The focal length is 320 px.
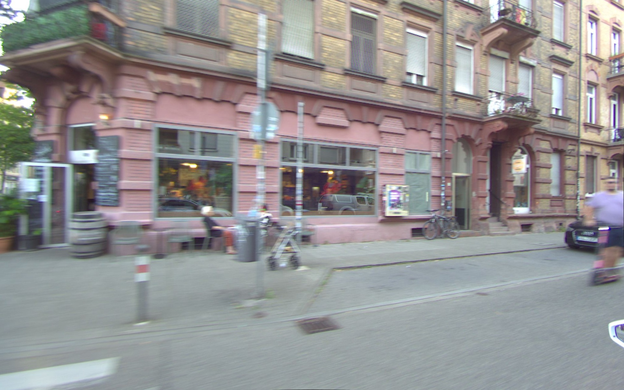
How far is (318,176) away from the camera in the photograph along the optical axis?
15712 mm

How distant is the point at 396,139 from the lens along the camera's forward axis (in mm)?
11246

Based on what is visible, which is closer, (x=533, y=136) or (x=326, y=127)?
(x=326, y=127)

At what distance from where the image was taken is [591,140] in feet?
55.4

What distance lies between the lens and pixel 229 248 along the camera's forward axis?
8.02 metres

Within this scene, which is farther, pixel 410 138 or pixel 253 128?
pixel 410 138

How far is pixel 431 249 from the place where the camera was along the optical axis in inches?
351

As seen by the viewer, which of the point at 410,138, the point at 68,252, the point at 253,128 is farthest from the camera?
the point at 410,138

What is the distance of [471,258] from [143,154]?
27.7ft

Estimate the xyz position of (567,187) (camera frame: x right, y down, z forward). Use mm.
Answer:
(12758, -483, 16112)

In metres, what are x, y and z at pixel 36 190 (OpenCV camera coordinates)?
(-7.00, -0.16, 8.06)

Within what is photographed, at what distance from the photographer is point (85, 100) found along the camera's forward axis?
8152mm

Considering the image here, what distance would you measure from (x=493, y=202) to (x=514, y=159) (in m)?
1.96

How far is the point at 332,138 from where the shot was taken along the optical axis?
33.2 feet

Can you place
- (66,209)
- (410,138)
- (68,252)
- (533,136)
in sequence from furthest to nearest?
1. (533,136)
2. (410,138)
3. (66,209)
4. (68,252)

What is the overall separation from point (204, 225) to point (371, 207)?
18.4ft

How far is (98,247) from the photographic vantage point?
727 centimetres

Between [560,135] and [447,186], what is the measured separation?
8319mm

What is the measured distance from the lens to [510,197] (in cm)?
1403

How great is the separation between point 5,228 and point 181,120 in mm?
4807

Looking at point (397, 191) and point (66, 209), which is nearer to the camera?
point (66, 209)

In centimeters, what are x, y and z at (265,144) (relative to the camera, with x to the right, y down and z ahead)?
(-140, -145, 919)

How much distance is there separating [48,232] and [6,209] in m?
1.02
